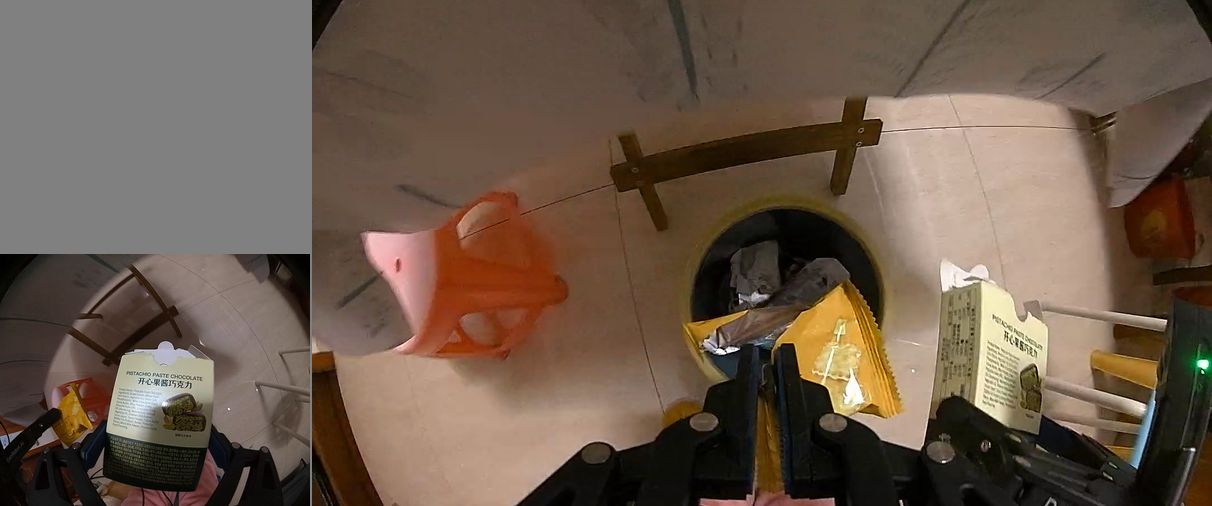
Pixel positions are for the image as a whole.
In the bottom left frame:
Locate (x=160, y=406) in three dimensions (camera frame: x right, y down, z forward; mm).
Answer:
(4, 15, 93)

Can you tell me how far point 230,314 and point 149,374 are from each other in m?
0.634

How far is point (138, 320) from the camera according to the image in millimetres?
632

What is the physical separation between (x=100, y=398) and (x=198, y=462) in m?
0.700

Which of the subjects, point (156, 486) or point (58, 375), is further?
point (58, 375)

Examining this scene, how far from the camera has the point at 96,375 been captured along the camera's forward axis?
2.532 feet

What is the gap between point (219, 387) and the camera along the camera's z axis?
19.79 inches

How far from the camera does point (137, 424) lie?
0.092 meters

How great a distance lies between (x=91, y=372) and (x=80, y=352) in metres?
0.261

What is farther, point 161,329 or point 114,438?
point 161,329

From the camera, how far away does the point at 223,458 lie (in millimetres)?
63

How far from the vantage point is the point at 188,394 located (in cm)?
9.2

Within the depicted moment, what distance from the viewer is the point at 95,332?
75.4 centimetres

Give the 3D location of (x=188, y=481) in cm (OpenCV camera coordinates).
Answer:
(2.7, 7.8, 7.3)

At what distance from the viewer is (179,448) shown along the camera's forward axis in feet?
0.269

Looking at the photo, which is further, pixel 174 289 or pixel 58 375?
pixel 58 375

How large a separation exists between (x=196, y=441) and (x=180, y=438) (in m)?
0.014
